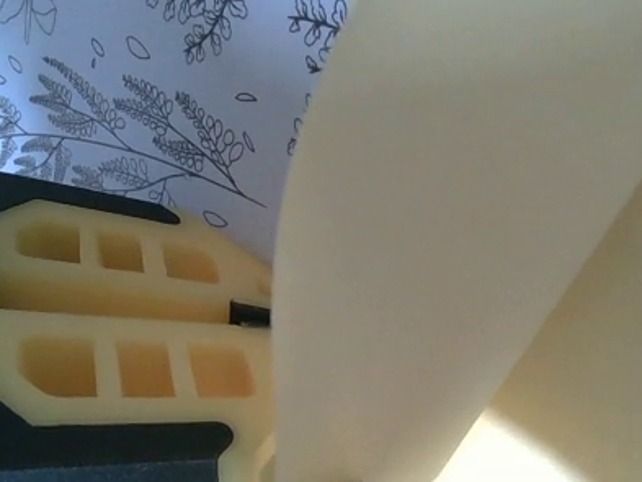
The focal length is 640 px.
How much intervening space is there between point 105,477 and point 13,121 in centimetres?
12.1

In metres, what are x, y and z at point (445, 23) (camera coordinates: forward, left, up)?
(0.074, -0.014, 0.025)

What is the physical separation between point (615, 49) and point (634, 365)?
0.04m

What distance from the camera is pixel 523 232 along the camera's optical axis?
0.287 ft

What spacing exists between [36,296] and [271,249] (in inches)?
1.76

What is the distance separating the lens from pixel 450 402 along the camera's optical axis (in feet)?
0.34

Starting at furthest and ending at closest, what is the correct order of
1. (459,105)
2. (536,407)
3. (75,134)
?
(75,134) → (536,407) → (459,105)

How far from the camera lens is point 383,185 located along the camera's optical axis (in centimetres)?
8.0

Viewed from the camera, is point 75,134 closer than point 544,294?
No

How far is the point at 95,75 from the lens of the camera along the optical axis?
0.14 m

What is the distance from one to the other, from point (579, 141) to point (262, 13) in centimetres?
5.7

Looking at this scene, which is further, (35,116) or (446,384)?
(35,116)

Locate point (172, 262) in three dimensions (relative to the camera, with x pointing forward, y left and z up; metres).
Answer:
(0.115, 0.027, -0.004)

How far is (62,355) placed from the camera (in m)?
0.09

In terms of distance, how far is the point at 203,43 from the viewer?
0.390 feet

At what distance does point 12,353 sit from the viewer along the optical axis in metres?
0.08

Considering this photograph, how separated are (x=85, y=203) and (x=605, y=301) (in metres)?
0.09

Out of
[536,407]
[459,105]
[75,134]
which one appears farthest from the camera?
[75,134]

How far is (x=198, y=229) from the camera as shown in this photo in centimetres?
12.2

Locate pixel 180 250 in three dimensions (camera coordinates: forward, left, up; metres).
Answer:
(0.116, 0.025, -0.002)

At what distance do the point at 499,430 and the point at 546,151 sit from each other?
4.9 cm

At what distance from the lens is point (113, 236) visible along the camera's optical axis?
0.11 m

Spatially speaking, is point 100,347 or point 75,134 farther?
point 75,134
